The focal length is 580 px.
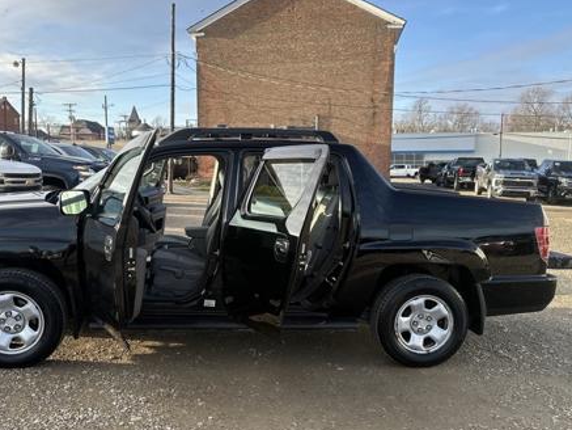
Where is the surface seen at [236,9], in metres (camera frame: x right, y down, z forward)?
(-2.68, -10.86, 31.52)

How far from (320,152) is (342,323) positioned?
4.38 feet

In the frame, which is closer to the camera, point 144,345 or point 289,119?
point 144,345

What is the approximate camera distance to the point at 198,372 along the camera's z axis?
4260 mm

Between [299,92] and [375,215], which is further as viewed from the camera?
[299,92]

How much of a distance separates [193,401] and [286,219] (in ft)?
4.59

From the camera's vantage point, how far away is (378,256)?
14.5 feet

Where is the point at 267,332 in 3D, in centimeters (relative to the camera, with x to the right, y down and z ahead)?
(-13, 85, 420)

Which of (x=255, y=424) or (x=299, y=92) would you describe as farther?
(x=299, y=92)

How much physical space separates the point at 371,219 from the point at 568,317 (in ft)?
10.3

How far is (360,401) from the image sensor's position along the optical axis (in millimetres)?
3930

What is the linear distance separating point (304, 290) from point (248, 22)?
96.4 feet

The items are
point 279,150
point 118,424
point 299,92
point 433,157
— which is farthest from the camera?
point 433,157

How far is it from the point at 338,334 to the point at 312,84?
91.2 feet

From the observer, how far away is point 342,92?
3166 cm

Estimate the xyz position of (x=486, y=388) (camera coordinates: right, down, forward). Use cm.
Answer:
(146, 127, 428)

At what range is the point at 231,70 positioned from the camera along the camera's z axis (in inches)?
1253

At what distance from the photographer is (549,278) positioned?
4768 mm

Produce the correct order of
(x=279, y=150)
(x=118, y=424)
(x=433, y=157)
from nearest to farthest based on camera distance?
(x=118, y=424)
(x=279, y=150)
(x=433, y=157)

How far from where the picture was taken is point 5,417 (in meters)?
3.46

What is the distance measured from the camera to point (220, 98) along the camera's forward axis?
105 feet

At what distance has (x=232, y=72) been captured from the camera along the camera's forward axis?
31.9 metres

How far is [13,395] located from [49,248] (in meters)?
1.05
